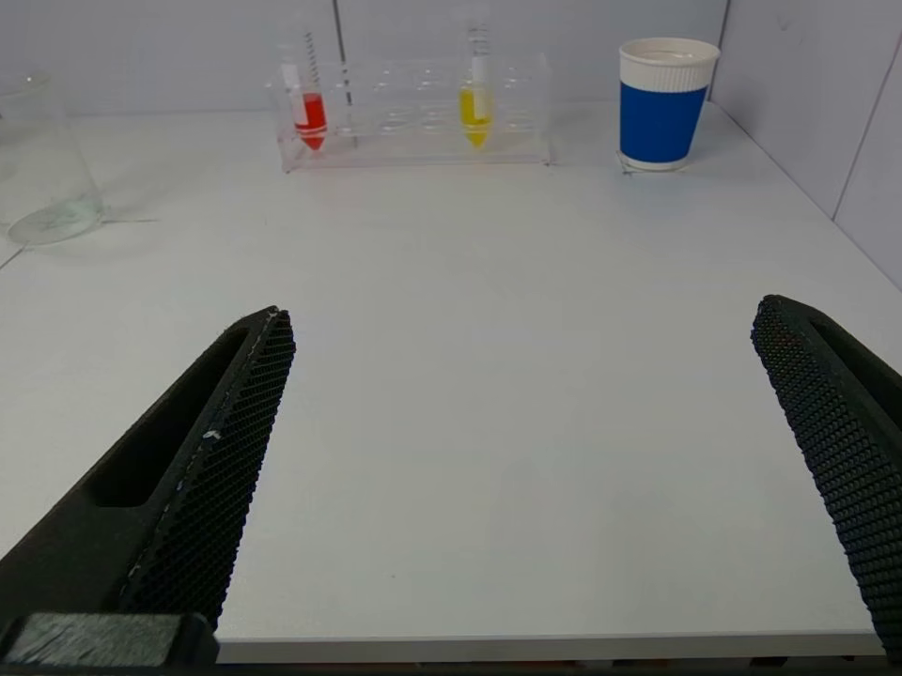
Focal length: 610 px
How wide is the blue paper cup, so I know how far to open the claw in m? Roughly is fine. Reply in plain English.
I'd put it at 0.06 m.
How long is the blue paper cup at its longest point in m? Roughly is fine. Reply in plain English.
It comes to about 0.11 m.
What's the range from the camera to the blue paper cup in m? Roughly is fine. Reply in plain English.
The depth is 0.46 m.
